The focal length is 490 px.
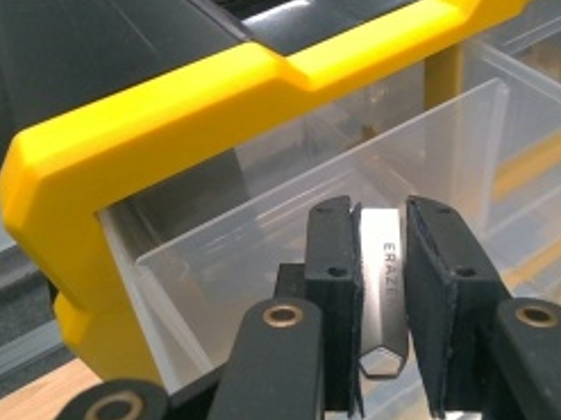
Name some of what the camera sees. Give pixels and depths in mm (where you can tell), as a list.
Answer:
- pulled-out clear drawer (480,221)
- small white eraser (380,289): 90 mm

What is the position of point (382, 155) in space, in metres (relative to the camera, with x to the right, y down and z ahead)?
(0.028, -0.015, 0.134)

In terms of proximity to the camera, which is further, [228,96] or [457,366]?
[228,96]

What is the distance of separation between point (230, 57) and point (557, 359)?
9.7 cm

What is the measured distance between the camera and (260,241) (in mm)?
131

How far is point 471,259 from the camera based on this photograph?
7.8cm

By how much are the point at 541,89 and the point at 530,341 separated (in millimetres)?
92

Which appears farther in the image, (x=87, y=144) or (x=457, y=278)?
(x=87, y=144)

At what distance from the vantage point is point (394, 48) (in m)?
0.132

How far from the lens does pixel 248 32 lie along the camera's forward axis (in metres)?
0.141

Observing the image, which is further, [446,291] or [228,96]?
[228,96]

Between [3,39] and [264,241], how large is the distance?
10.4 cm

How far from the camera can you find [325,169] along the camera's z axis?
0.125m

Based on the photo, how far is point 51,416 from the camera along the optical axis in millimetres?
439

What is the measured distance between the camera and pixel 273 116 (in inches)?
4.91

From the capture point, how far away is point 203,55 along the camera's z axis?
0.127 meters

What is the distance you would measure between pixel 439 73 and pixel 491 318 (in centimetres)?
10.6

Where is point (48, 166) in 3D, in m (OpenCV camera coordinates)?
(-0.048, -0.009, 0.107)
